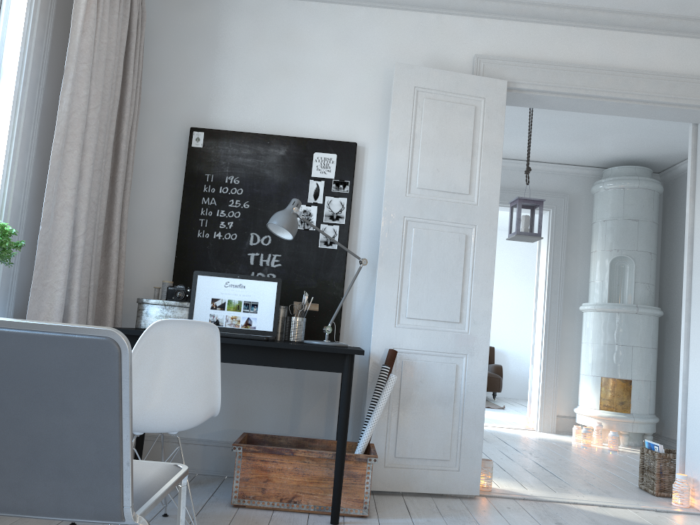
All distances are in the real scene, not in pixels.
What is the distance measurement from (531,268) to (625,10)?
7.34m

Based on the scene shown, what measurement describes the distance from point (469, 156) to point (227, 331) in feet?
5.39

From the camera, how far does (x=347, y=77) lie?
12.1 feet

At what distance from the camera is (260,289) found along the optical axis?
3153 mm

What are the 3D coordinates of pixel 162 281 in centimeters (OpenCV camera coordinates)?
(-97, 10, 327)

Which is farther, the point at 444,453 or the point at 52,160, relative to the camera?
the point at 444,453

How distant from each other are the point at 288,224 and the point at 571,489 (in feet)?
7.89

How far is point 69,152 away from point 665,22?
131 inches

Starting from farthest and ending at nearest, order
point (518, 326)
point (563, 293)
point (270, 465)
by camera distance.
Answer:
point (518, 326) > point (563, 293) > point (270, 465)

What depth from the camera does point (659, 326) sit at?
656 centimetres

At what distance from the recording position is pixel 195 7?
3715mm

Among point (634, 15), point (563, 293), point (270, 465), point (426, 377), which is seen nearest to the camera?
point (270, 465)

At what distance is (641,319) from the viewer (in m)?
5.97

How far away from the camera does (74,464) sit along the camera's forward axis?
115 cm

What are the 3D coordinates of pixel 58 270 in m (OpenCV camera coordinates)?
(-1.26, 0.03, 2.73)

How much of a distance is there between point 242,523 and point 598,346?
4.51 metres

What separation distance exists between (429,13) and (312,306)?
1871 mm

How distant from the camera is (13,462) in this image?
3.77ft

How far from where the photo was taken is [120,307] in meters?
3.36

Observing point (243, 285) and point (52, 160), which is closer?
point (52, 160)

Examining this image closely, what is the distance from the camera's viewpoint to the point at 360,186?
11.9 feet

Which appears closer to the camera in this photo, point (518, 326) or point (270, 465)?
point (270, 465)

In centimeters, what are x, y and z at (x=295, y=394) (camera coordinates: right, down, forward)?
(-30, 73, 347)
